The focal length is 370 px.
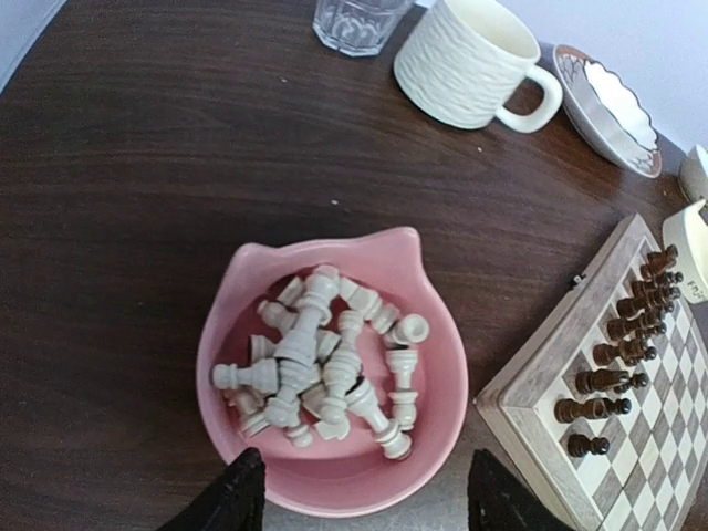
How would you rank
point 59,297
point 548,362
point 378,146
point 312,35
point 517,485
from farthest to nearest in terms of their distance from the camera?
point 312,35
point 378,146
point 548,362
point 59,297
point 517,485

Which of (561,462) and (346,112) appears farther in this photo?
(346,112)

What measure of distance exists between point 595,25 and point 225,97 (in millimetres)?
489

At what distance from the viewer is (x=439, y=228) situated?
0.822 ft

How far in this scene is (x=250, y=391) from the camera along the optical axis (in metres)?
0.15

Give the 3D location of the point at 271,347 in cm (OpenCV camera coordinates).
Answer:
(-4.3, 3.3, 16.7)

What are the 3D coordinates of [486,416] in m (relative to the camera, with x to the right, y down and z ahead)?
(0.076, 0.087, 0.212)

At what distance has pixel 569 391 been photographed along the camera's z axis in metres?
0.21

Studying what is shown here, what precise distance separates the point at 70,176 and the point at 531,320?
0.33m

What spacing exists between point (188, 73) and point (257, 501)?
0.891 ft

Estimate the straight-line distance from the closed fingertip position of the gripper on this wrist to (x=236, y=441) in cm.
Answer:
7.9

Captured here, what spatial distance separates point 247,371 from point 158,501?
0.300 feet

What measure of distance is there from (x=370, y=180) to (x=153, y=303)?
155 millimetres

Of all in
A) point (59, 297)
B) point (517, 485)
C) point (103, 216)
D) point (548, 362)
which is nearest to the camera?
point (517, 485)

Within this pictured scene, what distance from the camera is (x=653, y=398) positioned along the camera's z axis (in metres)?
0.25

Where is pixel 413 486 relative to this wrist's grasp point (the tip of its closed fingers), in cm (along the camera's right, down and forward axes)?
(2.1, 4.3, 5.8)

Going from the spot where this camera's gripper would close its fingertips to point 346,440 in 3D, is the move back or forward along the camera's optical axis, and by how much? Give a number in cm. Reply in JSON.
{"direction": "forward", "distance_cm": 8.4}

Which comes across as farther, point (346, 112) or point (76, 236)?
point (346, 112)

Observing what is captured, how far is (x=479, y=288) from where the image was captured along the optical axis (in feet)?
0.81

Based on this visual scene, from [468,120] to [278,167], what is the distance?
6.32 inches

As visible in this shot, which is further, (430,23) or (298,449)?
(430,23)

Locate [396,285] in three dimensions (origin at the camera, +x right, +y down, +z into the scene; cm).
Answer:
(1.7, 0.5, 19.2)

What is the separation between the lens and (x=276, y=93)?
0.799ft

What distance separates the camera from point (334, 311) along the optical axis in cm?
19.4

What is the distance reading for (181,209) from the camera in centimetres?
19.6

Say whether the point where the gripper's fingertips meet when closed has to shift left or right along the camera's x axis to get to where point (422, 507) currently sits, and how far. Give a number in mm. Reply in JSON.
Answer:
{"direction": "right", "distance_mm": 32}

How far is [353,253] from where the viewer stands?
181 mm
